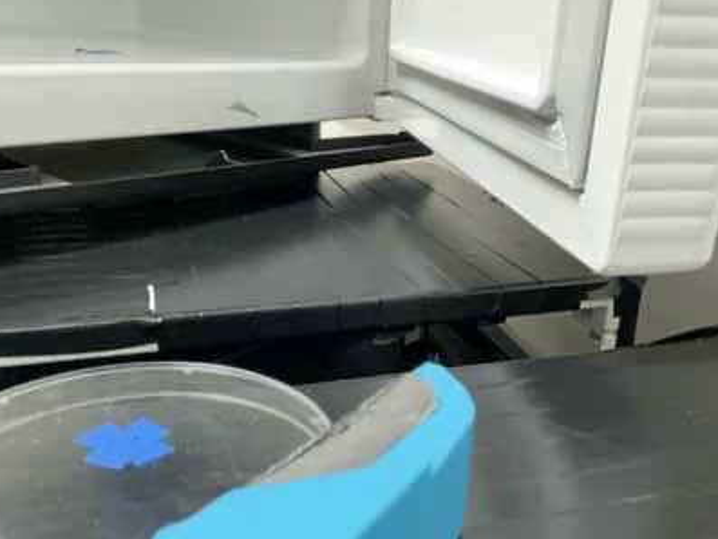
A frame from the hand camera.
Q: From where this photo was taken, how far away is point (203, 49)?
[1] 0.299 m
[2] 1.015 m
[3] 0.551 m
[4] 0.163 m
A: 3
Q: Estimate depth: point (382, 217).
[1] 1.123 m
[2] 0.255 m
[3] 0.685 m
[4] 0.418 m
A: 4
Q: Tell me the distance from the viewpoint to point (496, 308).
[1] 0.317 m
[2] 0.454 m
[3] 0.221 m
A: 1
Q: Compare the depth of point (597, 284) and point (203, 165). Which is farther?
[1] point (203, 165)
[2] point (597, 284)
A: 1
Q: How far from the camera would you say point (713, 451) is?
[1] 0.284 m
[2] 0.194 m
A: 2
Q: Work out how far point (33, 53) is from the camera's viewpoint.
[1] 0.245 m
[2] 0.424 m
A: 2
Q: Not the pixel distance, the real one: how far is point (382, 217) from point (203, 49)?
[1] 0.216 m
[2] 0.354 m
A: 1
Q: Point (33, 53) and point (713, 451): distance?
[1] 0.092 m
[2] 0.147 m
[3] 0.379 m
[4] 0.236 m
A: 3
